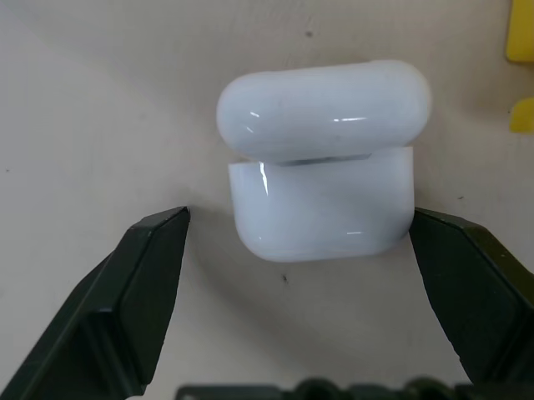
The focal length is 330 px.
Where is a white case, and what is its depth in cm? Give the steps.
Position in the image: (321, 209)
Endpoints: (320, 68), (339, 256)
Apparent size = sqrt((339 - 320)^2 + (256 - 68)^2) = 189 px
Actual size: about 4.7 cm
Depth = focal length * actual size / apparent size = 330 * 4.7 / 189 = 8.2 cm
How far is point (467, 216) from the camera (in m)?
0.09
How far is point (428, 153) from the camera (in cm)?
9.1
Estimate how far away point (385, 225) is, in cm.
8.4
